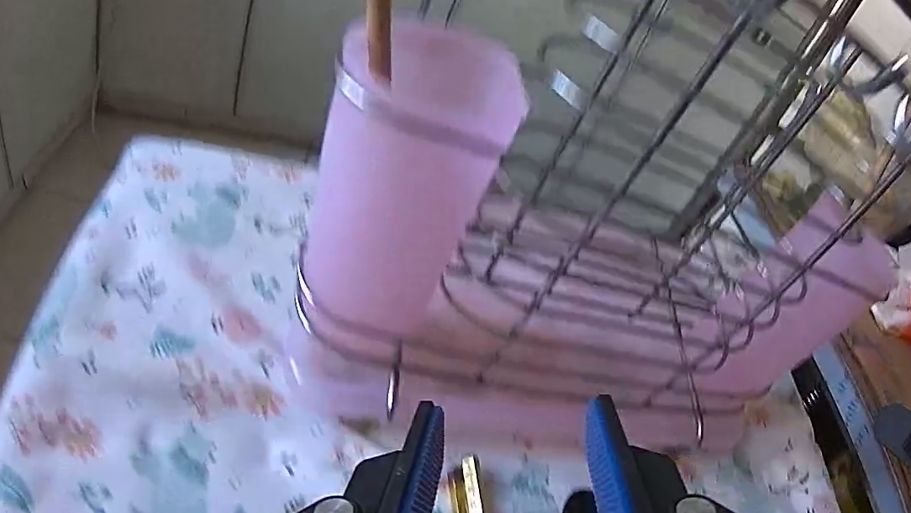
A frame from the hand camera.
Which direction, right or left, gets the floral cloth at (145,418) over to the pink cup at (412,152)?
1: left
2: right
2
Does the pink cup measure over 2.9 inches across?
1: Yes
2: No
2
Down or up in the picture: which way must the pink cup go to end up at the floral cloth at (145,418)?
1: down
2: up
1
